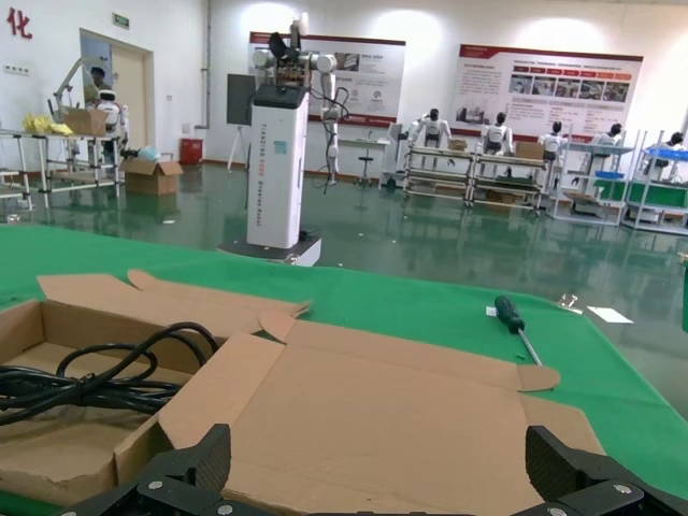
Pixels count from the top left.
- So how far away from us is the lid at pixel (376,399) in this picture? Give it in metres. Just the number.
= 0.360
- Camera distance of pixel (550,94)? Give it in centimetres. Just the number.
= 602.8
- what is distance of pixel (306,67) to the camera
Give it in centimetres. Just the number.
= 256.3
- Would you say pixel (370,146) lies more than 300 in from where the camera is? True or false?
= false
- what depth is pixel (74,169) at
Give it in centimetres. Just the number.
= 483.7
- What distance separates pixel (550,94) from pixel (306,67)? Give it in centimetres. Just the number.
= 486.9
